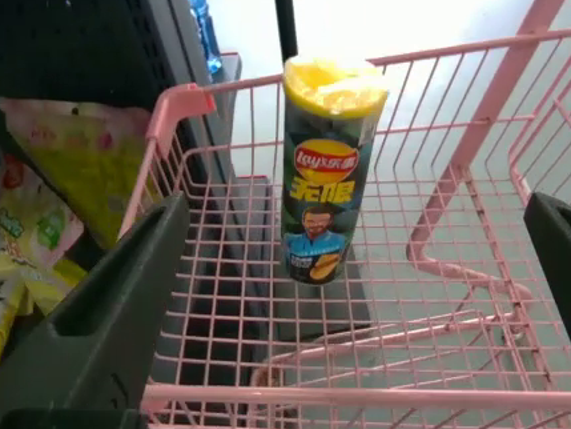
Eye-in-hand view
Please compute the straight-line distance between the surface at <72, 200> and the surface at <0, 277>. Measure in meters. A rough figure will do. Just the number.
0.12

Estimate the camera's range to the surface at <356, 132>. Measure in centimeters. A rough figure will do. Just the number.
26

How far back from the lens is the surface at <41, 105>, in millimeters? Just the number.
433

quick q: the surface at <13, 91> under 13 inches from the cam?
No.

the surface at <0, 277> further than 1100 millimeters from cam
No.

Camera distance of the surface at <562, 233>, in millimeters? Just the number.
96

